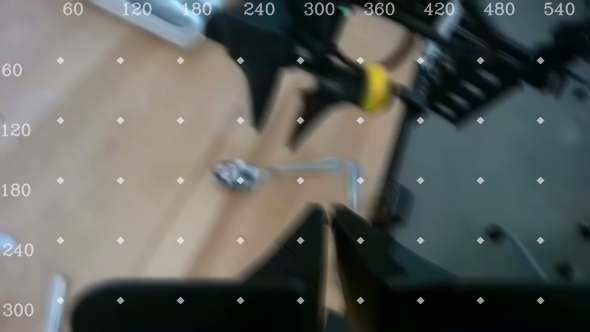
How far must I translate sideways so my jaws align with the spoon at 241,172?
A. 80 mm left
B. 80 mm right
A
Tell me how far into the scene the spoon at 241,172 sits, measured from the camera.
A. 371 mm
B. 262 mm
A
